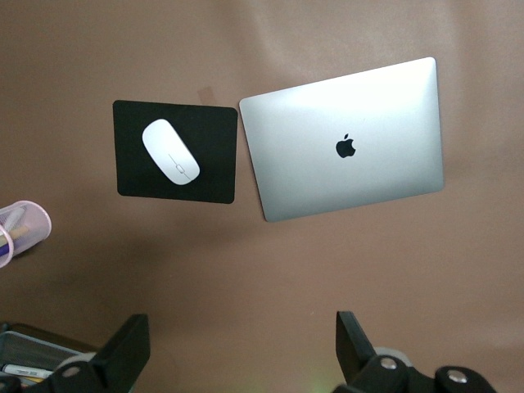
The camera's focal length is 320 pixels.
> Where does the laptop at pixel x=350, y=141 sit laterally compared with the fingertips?
Right 14.6 cm
> Looking at the wrist camera feed, what's the up/down separation between the laptop at pixel x=350, y=141 and the gripper's pointing line?
Up 12.6 cm
